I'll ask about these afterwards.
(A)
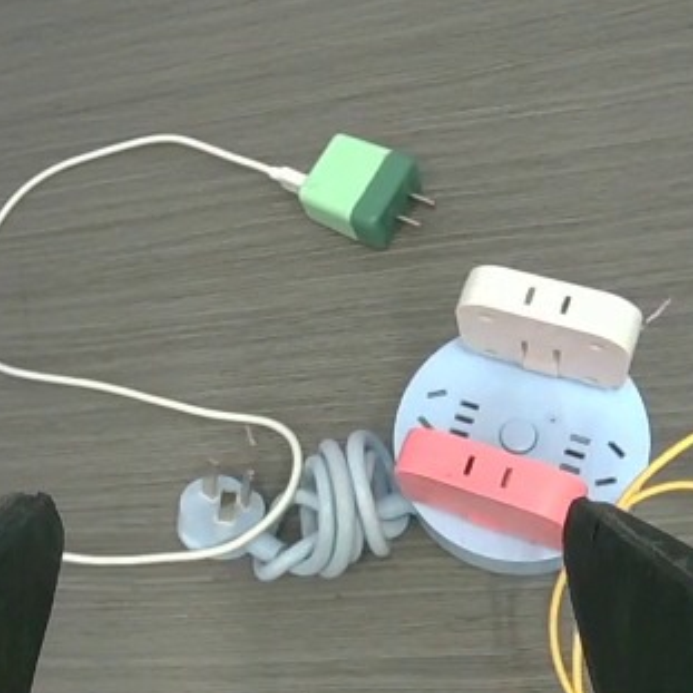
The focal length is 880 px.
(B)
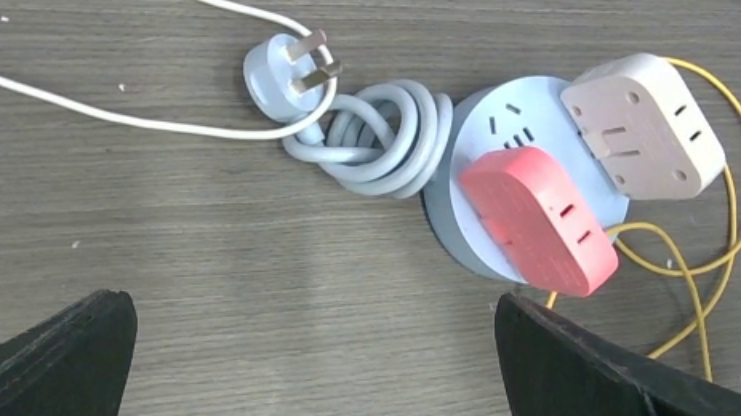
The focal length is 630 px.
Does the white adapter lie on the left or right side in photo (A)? right
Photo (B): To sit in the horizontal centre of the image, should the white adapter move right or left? left
